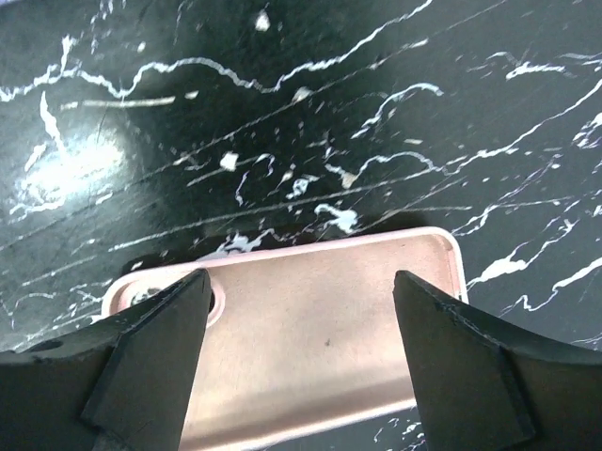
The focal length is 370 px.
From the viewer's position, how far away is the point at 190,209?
14.3 centimetres

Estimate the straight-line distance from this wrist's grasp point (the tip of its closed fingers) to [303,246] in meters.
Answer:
0.017

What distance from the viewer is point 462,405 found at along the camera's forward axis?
0.085m

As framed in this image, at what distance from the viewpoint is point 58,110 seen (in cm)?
11.8

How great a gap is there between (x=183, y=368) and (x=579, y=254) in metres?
0.219

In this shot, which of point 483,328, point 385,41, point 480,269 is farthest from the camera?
point 480,269

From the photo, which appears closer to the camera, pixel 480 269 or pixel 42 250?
pixel 42 250

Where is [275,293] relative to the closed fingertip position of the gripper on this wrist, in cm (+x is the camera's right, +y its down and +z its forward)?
(-1.2, 1.0, 2.0)

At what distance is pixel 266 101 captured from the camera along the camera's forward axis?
0.133 m

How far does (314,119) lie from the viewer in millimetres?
140

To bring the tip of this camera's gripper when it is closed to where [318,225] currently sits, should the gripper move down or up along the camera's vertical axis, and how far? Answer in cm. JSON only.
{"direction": "up", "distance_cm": 2.1}

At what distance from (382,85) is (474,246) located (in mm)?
97

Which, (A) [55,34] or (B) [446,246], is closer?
(A) [55,34]

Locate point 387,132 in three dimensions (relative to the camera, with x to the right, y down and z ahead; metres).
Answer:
(0.033, -0.039, 0.149)

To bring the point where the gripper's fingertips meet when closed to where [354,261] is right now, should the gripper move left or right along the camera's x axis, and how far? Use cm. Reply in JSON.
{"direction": "right", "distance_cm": 2.5}

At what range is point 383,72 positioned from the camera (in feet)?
0.454

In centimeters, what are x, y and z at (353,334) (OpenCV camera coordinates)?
(2.5, 5.4, 18.7)

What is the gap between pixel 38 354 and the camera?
67mm

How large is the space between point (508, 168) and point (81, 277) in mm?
192

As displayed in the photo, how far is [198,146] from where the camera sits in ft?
0.439

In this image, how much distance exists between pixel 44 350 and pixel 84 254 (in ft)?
0.258

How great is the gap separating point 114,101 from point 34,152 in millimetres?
32

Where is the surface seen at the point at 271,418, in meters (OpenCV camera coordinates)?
(-0.017, 0.098, 0.190)

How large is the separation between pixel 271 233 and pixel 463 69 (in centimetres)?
10.2

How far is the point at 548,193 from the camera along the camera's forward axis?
18.4 centimetres

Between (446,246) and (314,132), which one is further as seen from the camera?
(446,246)

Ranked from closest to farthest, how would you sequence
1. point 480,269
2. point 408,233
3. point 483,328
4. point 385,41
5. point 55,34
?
1. point 483,328
2. point 55,34
3. point 385,41
4. point 408,233
5. point 480,269
